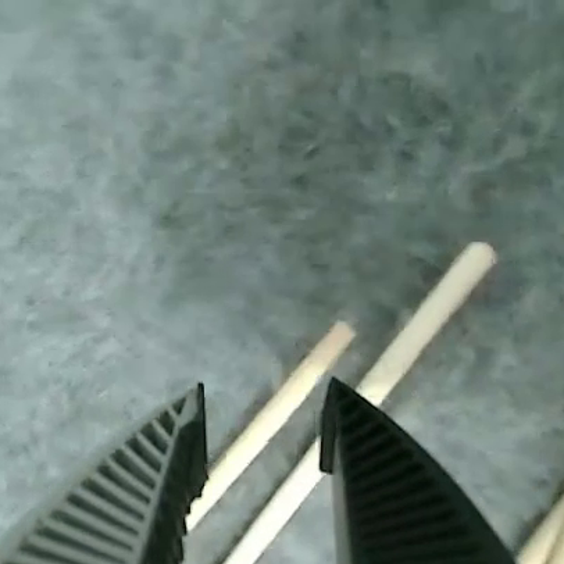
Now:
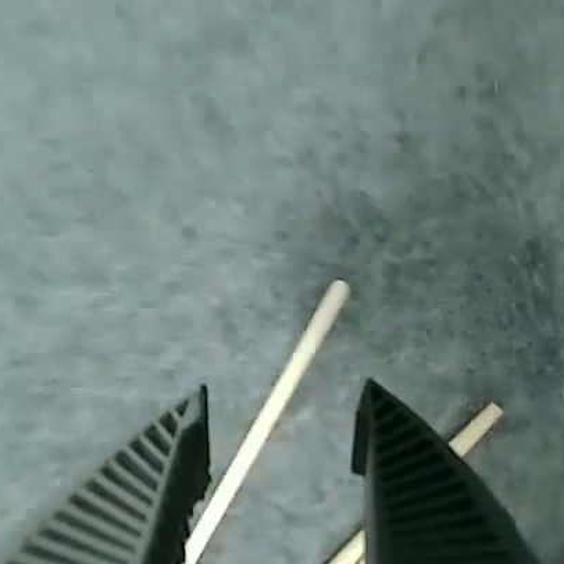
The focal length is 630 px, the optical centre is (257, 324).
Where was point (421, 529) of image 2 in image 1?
on the gripper
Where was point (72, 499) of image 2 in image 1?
on the gripper
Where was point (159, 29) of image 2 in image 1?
out of view
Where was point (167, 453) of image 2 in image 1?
on the gripper
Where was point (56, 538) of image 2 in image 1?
on the gripper
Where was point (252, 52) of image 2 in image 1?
out of view
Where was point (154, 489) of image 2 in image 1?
on the gripper
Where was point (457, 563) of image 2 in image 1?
on the gripper
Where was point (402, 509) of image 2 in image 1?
on the gripper
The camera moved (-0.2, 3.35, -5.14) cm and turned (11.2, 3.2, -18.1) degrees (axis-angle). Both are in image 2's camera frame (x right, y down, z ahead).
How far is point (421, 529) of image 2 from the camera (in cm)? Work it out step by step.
In image 1: it moves with the camera, so can't triangulate
Depth ≈ 9.0 cm
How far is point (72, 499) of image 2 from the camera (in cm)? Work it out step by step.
In image 1: it moves with the camera, so can't triangulate
Depth ≈ 9.6 cm
